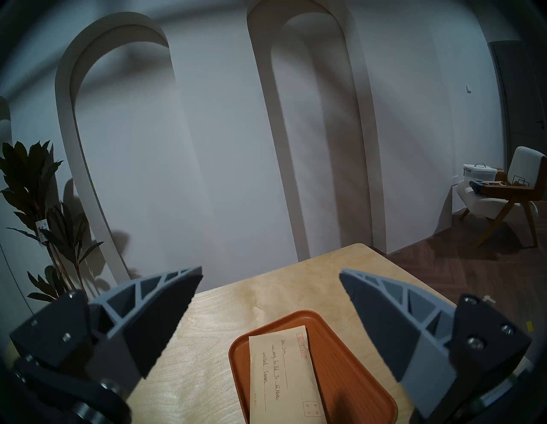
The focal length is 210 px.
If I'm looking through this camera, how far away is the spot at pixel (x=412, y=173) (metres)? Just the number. 1.66
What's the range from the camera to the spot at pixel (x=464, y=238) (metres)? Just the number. 1.66
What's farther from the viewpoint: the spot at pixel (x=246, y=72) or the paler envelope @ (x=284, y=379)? spot at pixel (x=246, y=72)
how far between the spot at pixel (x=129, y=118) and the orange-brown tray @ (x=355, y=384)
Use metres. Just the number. 1.73
